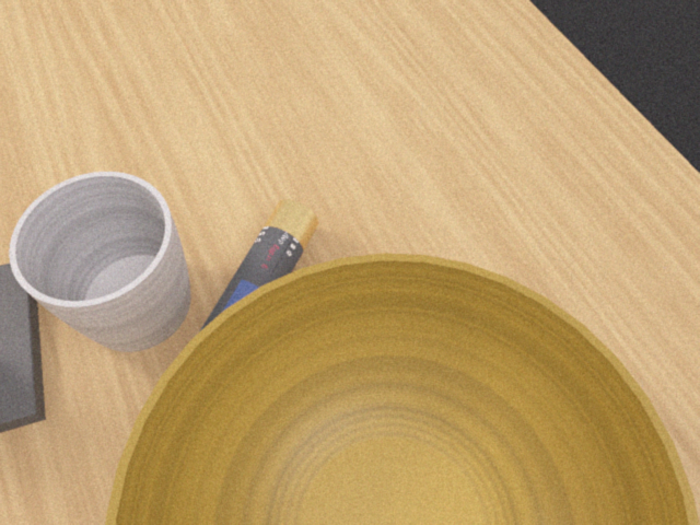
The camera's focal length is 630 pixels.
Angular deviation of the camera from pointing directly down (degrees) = 30
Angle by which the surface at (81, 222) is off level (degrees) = 85
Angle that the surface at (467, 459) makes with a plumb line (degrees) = 79
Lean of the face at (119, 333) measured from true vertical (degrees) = 6
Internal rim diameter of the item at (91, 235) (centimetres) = 5.4
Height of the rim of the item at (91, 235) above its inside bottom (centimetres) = 5.2
